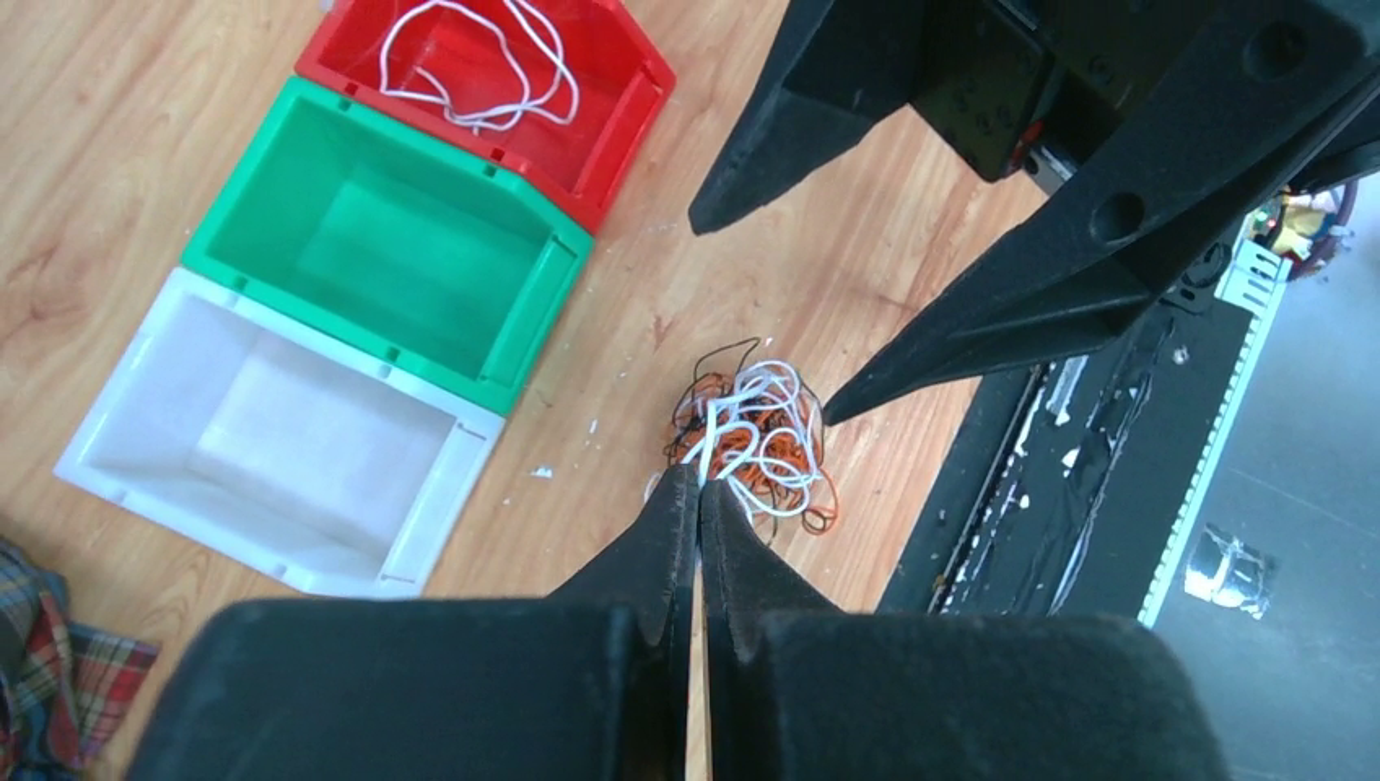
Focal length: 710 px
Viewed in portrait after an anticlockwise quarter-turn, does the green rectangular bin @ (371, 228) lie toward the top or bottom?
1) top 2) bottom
2

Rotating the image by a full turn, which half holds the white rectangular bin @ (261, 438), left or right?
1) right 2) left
2

